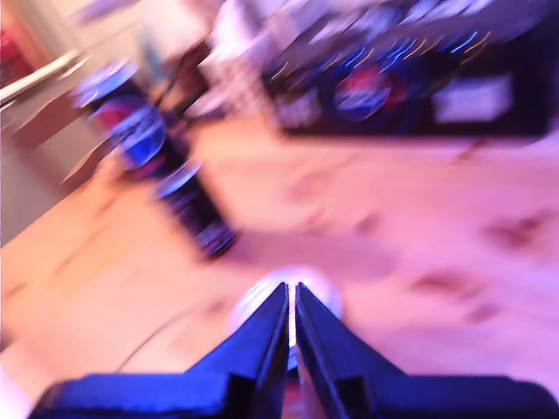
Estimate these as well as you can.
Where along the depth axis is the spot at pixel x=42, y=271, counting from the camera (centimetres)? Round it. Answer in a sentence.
The spot at pixel x=42, y=271 is at a depth of 62 centimetres.
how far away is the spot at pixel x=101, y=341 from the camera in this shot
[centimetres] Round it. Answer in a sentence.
Relative to the camera, the spot at pixel x=101, y=341 sits at a depth of 44 centimetres.
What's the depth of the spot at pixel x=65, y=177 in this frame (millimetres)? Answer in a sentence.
In this image, the depth of the spot at pixel x=65, y=177 is roughly 860 millimetres.
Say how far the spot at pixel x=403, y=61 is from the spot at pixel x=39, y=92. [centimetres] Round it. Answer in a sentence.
The distance separating the spot at pixel x=403, y=61 and the spot at pixel x=39, y=92 is roughly 186 centimetres.
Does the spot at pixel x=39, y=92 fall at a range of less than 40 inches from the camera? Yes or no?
no
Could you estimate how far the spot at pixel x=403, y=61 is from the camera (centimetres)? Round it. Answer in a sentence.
The distance between the lens and the spot at pixel x=403, y=61 is 45 centimetres.
